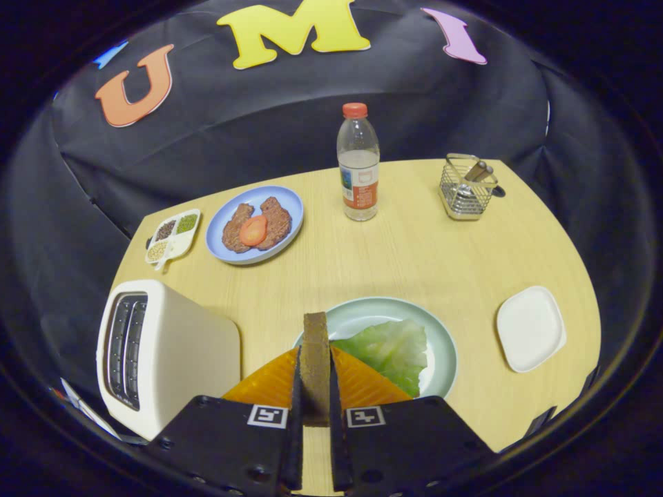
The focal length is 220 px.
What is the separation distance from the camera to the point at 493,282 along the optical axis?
28.3 cm

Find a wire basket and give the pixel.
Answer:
(466, 188)

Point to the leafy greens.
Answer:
[391, 348]

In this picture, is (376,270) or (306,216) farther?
(306,216)

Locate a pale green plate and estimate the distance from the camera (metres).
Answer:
(369, 310), 0.273 metres

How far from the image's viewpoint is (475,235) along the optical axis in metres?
0.348

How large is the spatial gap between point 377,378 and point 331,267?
0.256 m

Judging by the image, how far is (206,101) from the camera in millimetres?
385

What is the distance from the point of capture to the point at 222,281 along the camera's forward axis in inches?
13.81

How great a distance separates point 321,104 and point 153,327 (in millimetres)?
625

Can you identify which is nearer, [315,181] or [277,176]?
[315,181]

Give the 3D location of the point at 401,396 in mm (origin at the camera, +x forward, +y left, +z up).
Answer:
(75, -33, -77)

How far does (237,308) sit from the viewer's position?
1.030ft

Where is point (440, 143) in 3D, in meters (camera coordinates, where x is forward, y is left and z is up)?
(0.589, -0.362, 0.395)

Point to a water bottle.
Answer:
[358,166]

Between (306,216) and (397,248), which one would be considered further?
(306,216)

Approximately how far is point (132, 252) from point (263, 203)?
44.5 centimetres

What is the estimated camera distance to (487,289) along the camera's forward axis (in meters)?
0.278

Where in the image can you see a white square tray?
[530,328]

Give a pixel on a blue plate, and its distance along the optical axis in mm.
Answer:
(286, 200), 444 mm

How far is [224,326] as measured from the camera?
0.779 feet

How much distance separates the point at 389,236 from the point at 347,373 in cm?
30.3

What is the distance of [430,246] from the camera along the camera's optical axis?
1.142ft
